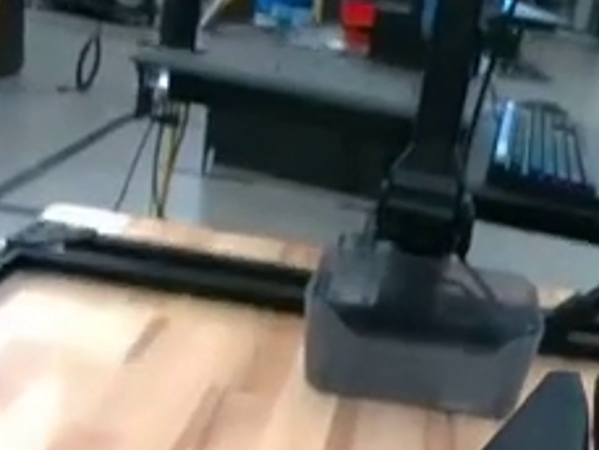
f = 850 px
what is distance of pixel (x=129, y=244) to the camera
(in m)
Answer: That's 0.768 m.
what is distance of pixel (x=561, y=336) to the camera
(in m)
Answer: That's 0.700 m.
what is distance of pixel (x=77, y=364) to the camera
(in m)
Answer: That's 0.613 m.
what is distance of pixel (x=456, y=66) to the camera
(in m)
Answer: That's 0.697 m.
